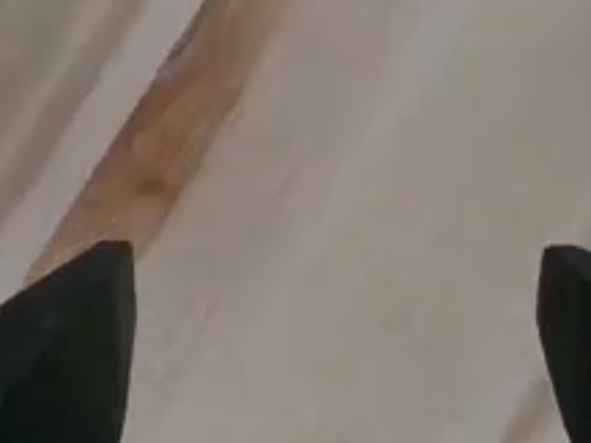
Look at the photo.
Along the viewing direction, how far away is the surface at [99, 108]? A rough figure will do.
around 150 mm

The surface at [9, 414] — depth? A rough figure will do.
around 66 mm

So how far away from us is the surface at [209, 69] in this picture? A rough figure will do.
around 156 mm

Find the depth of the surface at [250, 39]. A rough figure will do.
around 158 mm

